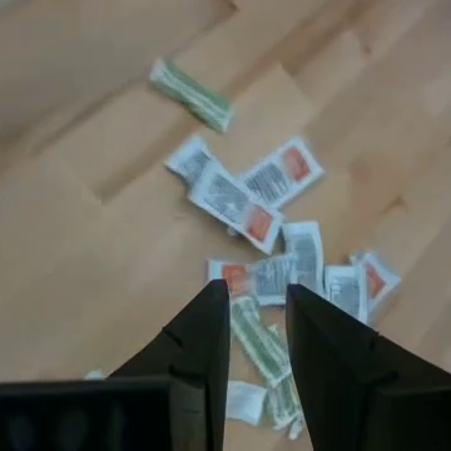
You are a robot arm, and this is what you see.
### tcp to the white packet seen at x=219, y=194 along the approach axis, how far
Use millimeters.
144 mm

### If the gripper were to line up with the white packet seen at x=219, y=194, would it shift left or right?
left

